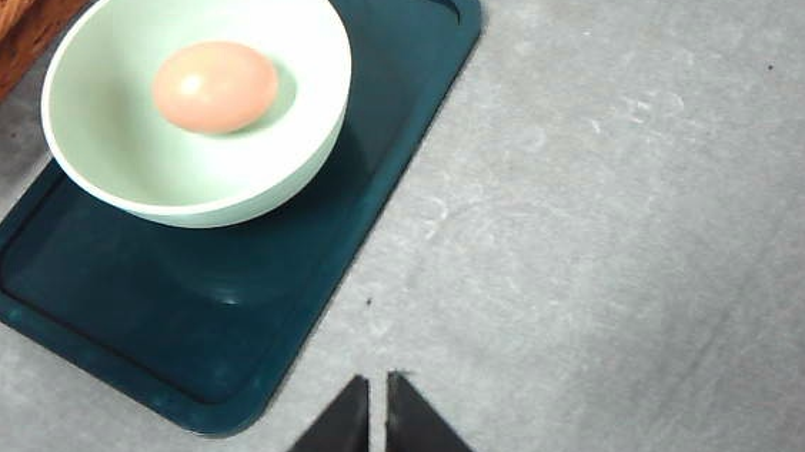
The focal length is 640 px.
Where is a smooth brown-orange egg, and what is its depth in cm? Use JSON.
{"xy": [213, 86], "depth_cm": 30.5}
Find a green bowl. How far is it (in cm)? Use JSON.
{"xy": [169, 174], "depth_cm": 31.4}
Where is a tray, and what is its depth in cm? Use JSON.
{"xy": [194, 321], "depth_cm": 29.7}
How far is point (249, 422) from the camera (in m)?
0.277
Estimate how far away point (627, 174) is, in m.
0.314
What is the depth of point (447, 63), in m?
0.338
